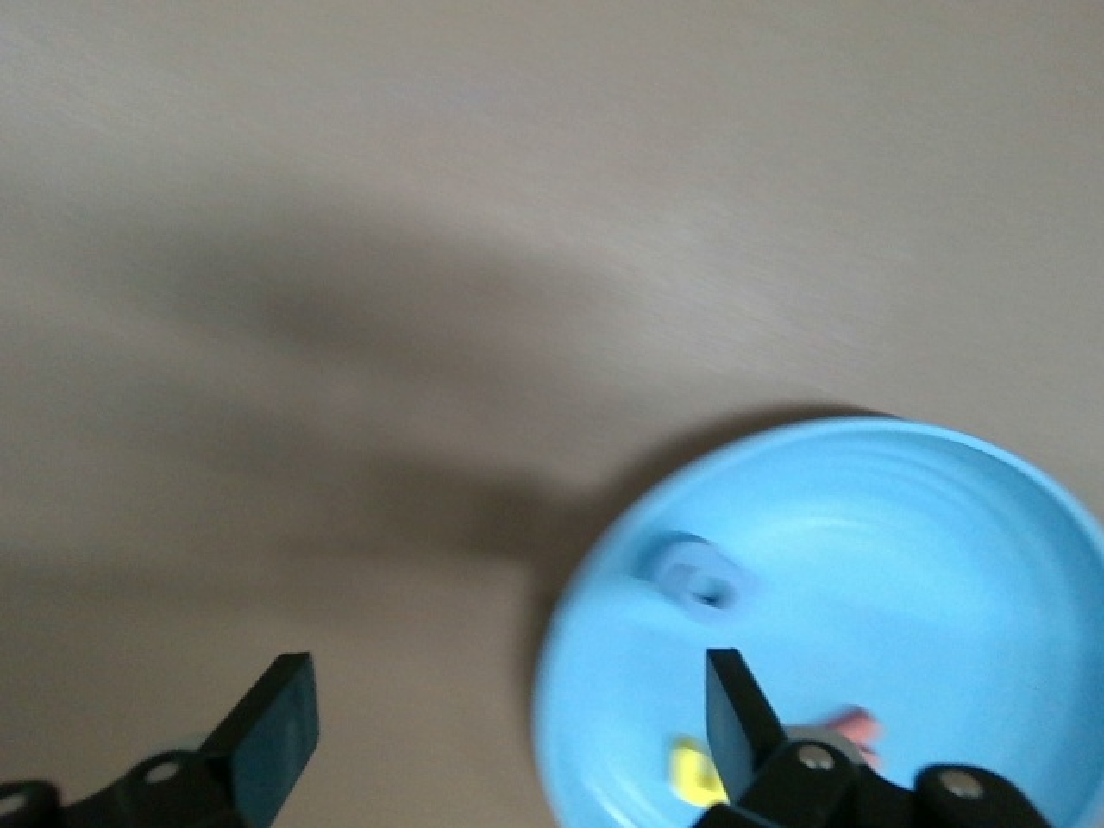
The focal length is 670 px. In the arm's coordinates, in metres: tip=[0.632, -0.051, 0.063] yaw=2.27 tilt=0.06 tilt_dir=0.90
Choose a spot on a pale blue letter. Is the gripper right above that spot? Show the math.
Pale blue letter: pixel (696, 573)
Spot straight below the gripper: (519, 558)
Gap right in the image ≈ 0.058 m
Gap up in the image ≈ -0.003 m
Image right, in the arm's axes = (cos(yaw), sin(yaw)) = (cos(2.27), sin(2.27)) = (-0.644, 0.765)
Image up, in the arm's axes = (-sin(yaw), cos(yaw)) = (-0.765, -0.644)
Move = gap right * image right + gap up * image up = 0.058 * (-0.644, 0.765) + (-0.003) * (-0.765, -0.644) = (-0.035, 0.046) m
Target = tip + move = (0.632, -0.051) + (-0.035, 0.046) = (0.597, -0.005) m
Distance to move = sqrt((-0.035)^2 + 0.046^2) = 0.058 m
Lined up (within 0.02 m)? 0.058 >= 0.02, so no
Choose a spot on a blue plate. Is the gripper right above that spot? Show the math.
Blue plate: pixel (966, 518)
Spot straight below the gripper: (519, 558)
Gap right in the image ≈ 0.148 m
Gap up in the image ≈ 0.014 m
Image right, in the arm's axes = (cos(yaw), sin(yaw)) = (cos(2.27), sin(2.27)) = (-0.644, 0.765)
Image up, in the arm's axes = (-sin(yaw), cos(yaw)) = (-0.765, -0.644)
Move = gap right * image right + gap up * image up = 0.148 * (-0.644, 0.765) + 0.014 * (-0.765, -0.644) = (-0.106, 0.104) m
Target = tip + move = (0.632, -0.051) + (-0.106, 0.104) = (0.526, 0.053) m
Distance to move = sqrt((-0.106)^2 + 0.104^2) = 0.148 m
Lined up (within 0.02 m)? 0.148 >= 0.02, so no
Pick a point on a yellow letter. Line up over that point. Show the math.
Yellow letter: pixel (694, 771)
Spot straight below the gripper: (519, 558)
Gap right in the image ≈ 0.059 m
Gap up in the image ≈ -0.079 m
Image right, in the arm's axes = (cos(yaw), sin(yaw)) = (cos(2.27), sin(2.27)) = (-0.644, 0.765)
Image up, in the arm's axes = (-sin(yaw), cos(yaw)) = (-0.765, -0.644)
Move = gap right * image right + gap up * image up = 0.059 * (-0.644, 0.765) + (-0.079) * (-0.765, -0.644) = (0.022, 0.096) m
Target = tip + move = (0.632, -0.051) + (0.022, 0.096) = (0.654, 0.045) m
Distance to move = sqrt(0.022^2 + 0.096^2) = 0.098 m
Lined up before moving (within 0.02 m)? 0.098 >= 0.02, so no
